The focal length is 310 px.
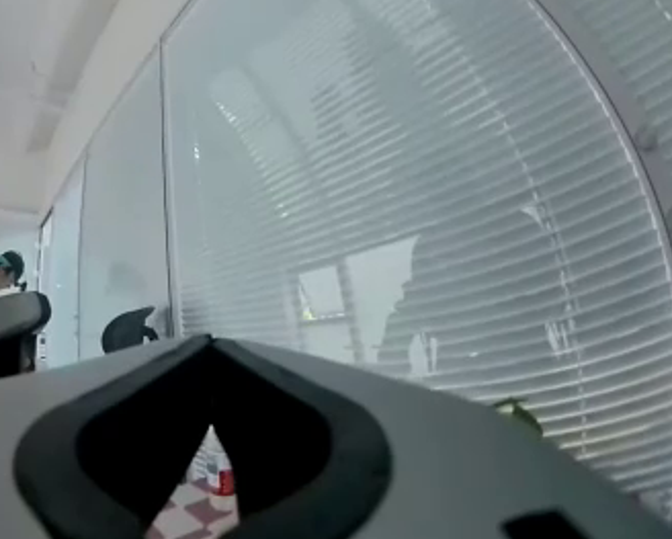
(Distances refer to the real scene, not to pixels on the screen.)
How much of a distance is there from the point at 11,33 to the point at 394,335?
3157mm

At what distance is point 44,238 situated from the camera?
2.377 metres

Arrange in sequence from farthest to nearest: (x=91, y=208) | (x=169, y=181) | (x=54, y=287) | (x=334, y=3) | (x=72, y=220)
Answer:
(x=54, y=287)
(x=72, y=220)
(x=91, y=208)
(x=169, y=181)
(x=334, y=3)

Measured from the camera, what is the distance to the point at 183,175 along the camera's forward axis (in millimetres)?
890

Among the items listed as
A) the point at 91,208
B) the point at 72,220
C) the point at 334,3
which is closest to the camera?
the point at 334,3

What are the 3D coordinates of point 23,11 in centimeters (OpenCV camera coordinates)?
(-216.6, -182.5, 93.4)

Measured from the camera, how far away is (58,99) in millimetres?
1862

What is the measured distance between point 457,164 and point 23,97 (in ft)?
11.783

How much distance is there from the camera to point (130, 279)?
1.069 m

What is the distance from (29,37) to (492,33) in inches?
119.86

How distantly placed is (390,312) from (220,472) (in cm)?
42.0

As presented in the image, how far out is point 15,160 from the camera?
218.1 cm

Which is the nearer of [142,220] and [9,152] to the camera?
[142,220]

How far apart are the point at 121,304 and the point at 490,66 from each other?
1413 mm

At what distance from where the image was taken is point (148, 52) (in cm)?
104.5

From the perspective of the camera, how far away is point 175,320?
0.888m

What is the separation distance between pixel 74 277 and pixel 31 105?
7.068 ft

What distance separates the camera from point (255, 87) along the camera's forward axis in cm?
72.0

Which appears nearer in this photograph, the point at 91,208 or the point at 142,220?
the point at 142,220

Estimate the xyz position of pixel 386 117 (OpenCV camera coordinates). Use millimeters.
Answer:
(108, -277, 556)

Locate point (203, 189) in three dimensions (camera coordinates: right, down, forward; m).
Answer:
(-0.386, -0.231, 0.838)

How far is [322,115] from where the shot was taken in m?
0.624

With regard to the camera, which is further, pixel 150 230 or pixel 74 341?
pixel 74 341
